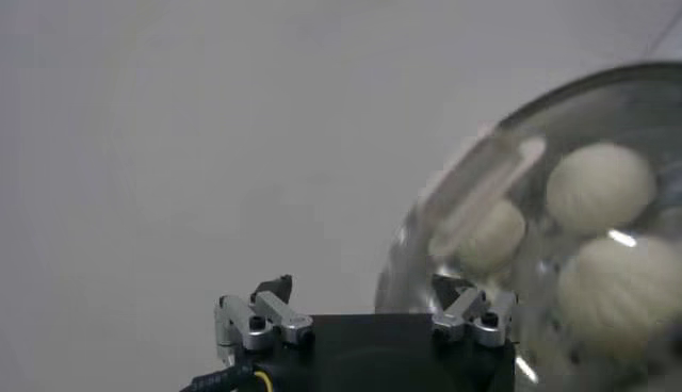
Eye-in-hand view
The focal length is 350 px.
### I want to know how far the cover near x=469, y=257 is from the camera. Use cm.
Around 36.0 cm.

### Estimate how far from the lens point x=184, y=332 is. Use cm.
That's 57.6 cm.

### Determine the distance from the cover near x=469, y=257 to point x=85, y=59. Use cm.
roughly 57.8 cm

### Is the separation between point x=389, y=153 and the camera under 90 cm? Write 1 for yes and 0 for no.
1

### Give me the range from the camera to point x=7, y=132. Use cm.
Estimated at 49.5 cm.

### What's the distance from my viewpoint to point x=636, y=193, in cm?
Looks like 25.9 cm.

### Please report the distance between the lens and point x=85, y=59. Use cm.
About 49.4 cm.

